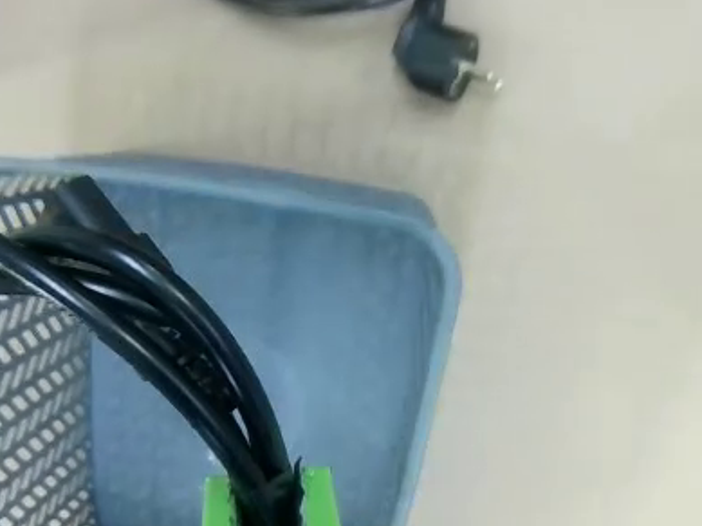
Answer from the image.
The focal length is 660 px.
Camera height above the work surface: 0.35 metres
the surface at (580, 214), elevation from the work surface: 0.00 metres
